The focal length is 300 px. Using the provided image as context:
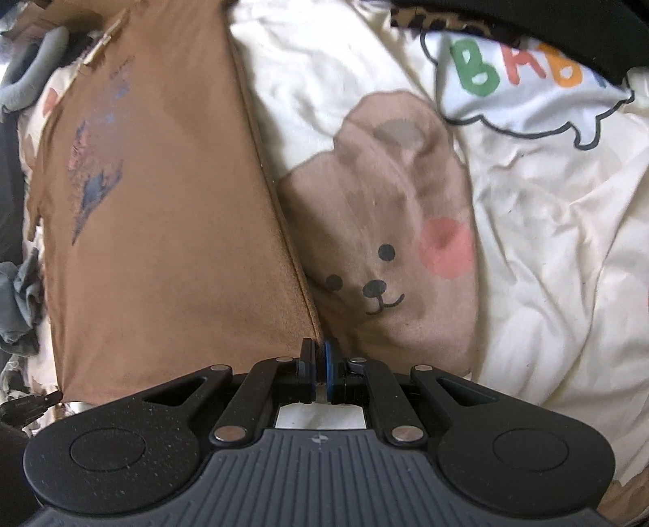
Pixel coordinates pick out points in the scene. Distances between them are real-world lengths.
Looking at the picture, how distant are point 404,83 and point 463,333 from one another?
16.4 cm

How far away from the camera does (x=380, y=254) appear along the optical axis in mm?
192

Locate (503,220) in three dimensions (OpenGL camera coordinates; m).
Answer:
(0.112, 0.035, -0.160)

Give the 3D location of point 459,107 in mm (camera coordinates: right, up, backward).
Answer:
(87, 107, -155)

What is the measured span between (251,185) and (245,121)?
0.070 metres

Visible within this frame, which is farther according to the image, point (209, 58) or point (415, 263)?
point (209, 58)

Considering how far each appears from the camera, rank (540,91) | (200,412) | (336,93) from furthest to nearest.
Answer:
(336,93) > (540,91) > (200,412)

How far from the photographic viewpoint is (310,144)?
19.7 cm

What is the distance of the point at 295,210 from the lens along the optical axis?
0.206m

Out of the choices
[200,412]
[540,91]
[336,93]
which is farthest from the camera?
[336,93]

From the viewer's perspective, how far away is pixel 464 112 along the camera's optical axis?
15.7cm

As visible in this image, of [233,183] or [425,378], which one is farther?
[233,183]

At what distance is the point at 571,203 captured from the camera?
13.6 centimetres

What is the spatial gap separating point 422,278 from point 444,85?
0.424 feet

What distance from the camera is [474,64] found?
144 millimetres

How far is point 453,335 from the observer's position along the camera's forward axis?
0.173 m

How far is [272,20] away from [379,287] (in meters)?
0.261

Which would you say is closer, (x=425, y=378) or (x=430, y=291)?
(x=425, y=378)

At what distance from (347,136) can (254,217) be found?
84 millimetres

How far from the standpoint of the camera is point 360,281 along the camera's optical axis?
7.76 inches

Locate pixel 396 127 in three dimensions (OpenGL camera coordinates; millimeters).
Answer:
(47, 95, -173)

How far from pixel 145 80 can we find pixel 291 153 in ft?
0.884

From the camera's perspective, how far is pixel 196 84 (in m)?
0.232
